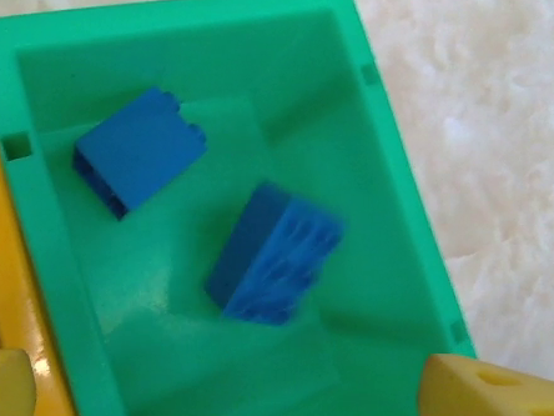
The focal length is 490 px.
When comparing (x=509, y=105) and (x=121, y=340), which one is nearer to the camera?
(x=121, y=340)

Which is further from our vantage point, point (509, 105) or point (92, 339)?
point (509, 105)

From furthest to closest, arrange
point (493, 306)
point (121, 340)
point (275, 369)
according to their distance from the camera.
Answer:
point (493, 306)
point (275, 369)
point (121, 340)

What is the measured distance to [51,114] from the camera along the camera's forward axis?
169 millimetres

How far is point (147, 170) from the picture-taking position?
174mm

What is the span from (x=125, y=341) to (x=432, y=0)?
0.817 ft

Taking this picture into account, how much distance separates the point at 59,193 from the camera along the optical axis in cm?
18.9

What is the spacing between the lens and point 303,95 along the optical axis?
19.3 centimetres

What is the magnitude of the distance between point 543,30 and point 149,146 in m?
0.28

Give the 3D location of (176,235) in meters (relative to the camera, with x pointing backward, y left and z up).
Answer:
(-0.208, 0.043, -0.012)

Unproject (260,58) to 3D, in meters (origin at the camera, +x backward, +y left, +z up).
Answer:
(-0.185, 0.007, 0.057)

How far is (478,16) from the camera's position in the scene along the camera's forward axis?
303mm

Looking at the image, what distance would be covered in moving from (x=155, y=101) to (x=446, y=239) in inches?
6.78

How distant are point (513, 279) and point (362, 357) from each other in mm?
123

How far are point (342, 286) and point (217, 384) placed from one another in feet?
0.22

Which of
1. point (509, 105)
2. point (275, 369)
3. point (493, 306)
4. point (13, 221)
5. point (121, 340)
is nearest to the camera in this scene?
point (13, 221)

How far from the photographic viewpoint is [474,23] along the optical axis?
302 millimetres

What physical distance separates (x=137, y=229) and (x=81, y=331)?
0.09 meters

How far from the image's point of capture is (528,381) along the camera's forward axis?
8.3cm

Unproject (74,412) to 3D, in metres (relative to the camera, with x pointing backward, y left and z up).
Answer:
(-0.116, 0.050, -0.050)

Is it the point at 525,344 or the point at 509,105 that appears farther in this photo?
the point at 509,105

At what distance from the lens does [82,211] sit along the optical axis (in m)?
0.19

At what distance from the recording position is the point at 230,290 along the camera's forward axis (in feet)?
0.58
